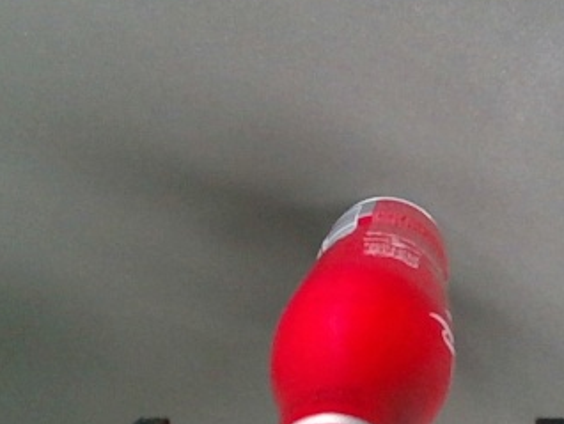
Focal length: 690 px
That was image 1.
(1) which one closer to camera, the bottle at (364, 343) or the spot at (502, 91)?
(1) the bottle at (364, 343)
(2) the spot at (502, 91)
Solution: (1) the bottle at (364, 343)
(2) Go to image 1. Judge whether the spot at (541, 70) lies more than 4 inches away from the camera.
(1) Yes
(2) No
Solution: (1) Yes
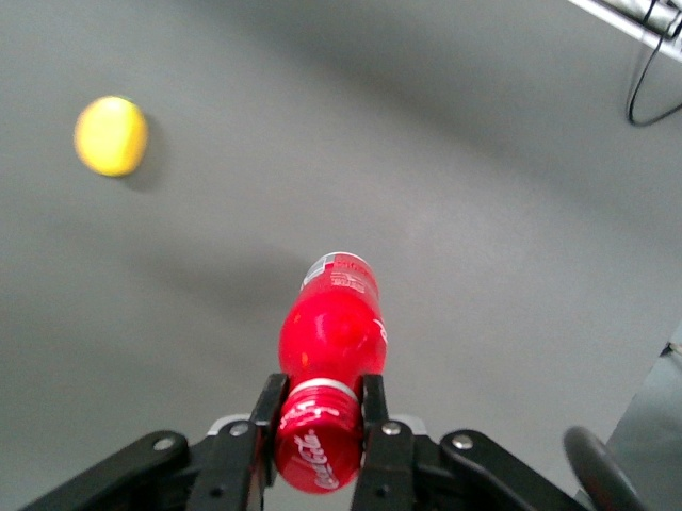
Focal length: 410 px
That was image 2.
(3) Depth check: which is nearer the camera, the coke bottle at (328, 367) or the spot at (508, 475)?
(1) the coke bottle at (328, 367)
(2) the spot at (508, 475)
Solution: (2) the spot at (508, 475)
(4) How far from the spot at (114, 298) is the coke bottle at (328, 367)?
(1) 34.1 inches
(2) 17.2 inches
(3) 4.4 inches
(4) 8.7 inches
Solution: (2) 17.2 inches
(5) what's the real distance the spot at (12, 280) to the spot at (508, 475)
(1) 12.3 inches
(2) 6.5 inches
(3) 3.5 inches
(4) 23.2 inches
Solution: (4) 23.2 inches
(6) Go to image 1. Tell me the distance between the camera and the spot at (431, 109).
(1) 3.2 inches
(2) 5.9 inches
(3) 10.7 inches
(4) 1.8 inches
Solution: (3) 10.7 inches
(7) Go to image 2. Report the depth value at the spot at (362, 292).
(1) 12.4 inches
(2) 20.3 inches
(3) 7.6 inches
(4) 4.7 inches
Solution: (3) 7.6 inches
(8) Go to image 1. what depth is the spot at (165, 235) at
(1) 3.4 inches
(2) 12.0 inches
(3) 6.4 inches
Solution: (2) 12.0 inches
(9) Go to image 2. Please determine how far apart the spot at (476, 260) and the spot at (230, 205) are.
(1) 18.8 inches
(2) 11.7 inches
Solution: (2) 11.7 inches
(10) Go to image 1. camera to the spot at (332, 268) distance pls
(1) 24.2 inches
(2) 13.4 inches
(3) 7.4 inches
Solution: (3) 7.4 inches
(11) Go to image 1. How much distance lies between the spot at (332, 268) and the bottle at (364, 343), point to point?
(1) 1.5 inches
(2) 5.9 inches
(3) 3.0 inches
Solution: (1) 1.5 inches
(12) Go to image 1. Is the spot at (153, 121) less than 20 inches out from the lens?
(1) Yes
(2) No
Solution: (1) Yes
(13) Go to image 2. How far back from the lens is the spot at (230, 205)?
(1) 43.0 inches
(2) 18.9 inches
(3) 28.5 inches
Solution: (2) 18.9 inches
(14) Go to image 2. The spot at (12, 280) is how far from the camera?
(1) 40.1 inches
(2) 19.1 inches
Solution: (2) 19.1 inches
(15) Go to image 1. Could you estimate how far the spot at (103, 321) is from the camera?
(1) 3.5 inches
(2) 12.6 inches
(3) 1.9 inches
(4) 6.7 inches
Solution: (2) 12.6 inches
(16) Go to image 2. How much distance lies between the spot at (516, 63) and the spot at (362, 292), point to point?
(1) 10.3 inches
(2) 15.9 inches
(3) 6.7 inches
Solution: (2) 15.9 inches
